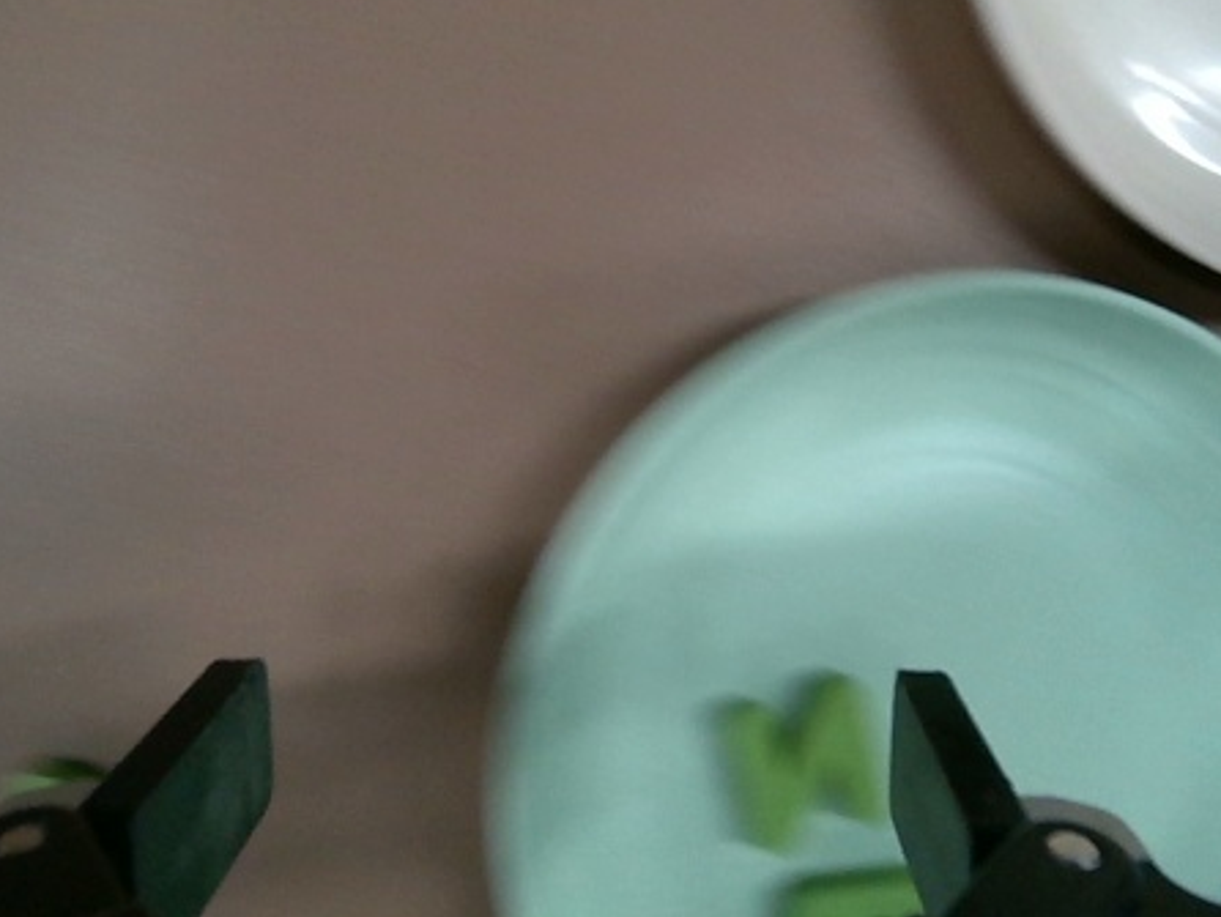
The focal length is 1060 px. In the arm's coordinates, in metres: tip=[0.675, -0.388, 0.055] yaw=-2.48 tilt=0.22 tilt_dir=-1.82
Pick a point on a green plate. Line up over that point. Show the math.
Green plate: at (1019, 485)
Going straight down, the gripper lands at: (557, 644)
Gap right in the picture ≈ 0.104 m
Gap up in the picture ≈ 0.027 m
Picture right, in the arm's axes = (cos(yaw), sin(yaw)) = (cos(-2.48), sin(-2.48)) = (-0.789, -0.614)
Picture up, in the arm's axes = (-sin(yaw), cos(yaw)) = (0.614, -0.789)
Move = gap right × picture right + gap up × picture up = 0.104 × (-0.789, -0.614) + 0.027 × (0.614, -0.789) = (-0.065, -0.085) m
Goal = tip + move = (0.675, -0.388) + (-0.065, -0.085) = (0.610, -0.473) m
Distance to move = √((-0.065)² + (-0.085)²) = 0.107 m
Lined up before the move (within 0.02 m)? 0.107 ≥ 0.02, so no
